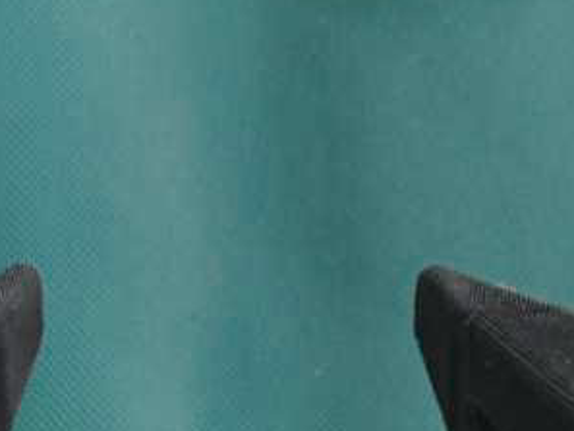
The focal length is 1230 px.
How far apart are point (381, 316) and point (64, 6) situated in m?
0.095

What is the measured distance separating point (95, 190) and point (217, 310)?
3.6 centimetres

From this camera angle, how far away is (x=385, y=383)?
255 millimetres

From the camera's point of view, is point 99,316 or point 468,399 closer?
point 468,399

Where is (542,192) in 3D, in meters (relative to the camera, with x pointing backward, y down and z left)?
(-0.265, -0.005, -0.054)

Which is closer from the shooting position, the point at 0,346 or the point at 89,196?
the point at 0,346

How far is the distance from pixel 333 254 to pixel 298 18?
2.05 inches

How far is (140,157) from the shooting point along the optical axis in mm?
260

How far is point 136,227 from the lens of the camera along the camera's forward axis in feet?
0.844

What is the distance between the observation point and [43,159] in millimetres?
258

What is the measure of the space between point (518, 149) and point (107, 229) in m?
0.089

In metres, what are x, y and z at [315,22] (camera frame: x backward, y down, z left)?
(-0.268, -0.042, -0.006)

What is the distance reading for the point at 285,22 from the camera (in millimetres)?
268

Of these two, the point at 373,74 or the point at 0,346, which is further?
the point at 373,74

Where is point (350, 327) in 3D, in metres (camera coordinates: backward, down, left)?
(-0.257, 0.023, -0.013)

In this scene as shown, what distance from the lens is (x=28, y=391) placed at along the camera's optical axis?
249 mm

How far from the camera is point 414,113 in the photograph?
266mm

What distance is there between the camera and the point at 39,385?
0.250 meters

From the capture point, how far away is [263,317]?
0.256m

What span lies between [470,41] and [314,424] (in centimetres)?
8.9
